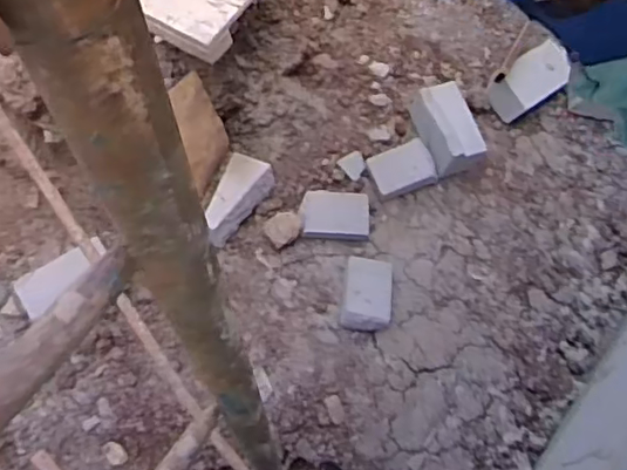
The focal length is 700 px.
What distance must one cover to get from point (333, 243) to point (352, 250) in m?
0.049

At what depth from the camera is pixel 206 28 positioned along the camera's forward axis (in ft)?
4.123

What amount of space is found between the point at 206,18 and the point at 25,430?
0.953 m

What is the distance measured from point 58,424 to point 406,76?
47.31 inches

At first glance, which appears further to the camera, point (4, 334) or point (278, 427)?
point (4, 334)

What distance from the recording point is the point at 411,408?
1.522 metres

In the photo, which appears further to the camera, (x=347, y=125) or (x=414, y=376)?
(x=347, y=125)

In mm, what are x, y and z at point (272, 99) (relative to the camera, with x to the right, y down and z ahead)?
(-97, -321, 1644)

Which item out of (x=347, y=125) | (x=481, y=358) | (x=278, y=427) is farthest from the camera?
(x=347, y=125)

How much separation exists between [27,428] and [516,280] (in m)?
1.159

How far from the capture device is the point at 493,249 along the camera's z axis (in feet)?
5.591

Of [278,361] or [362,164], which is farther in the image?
[362,164]

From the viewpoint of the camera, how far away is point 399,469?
1.487 m

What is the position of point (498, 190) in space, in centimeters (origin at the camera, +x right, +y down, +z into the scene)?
(47.0, -11.3, 176.2)

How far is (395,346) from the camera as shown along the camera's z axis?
61.41 inches

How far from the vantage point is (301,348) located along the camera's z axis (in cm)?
153.3

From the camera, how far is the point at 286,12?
5.391 ft

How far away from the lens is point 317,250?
1643 millimetres

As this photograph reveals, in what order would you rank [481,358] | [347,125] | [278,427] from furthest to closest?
[347,125] → [481,358] → [278,427]

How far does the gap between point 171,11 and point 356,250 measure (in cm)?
69.2

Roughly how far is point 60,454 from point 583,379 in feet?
3.776

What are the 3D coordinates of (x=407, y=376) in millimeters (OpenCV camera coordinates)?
(208, 314, 1541)

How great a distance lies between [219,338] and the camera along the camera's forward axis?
0.452 m
